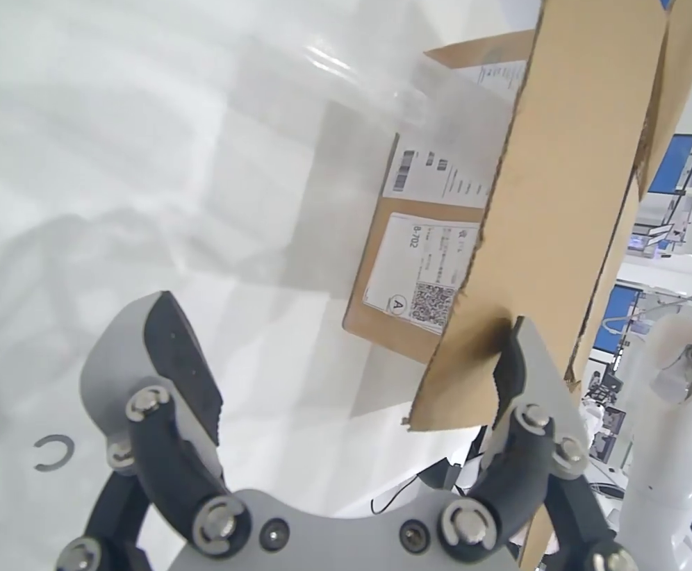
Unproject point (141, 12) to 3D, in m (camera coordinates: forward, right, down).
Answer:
(0.132, -0.083, -0.111)

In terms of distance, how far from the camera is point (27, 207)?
0.12 m

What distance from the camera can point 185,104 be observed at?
153mm

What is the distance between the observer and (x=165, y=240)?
0.529 ft

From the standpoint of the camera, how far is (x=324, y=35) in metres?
0.20

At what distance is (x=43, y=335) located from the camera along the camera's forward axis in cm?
13.2

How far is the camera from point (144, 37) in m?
0.14

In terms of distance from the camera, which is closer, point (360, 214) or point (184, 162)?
point (184, 162)

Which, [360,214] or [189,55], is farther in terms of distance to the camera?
[360,214]

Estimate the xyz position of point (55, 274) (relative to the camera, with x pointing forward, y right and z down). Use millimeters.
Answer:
(132, -119, -5)

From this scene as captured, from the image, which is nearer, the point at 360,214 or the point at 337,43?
the point at 337,43

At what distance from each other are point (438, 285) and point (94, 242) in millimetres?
196

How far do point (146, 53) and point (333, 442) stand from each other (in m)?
0.32

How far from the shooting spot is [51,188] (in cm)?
12.5

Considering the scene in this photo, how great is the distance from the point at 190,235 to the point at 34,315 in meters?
0.07

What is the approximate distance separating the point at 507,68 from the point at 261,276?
21.9 centimetres

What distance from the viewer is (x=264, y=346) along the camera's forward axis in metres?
0.22
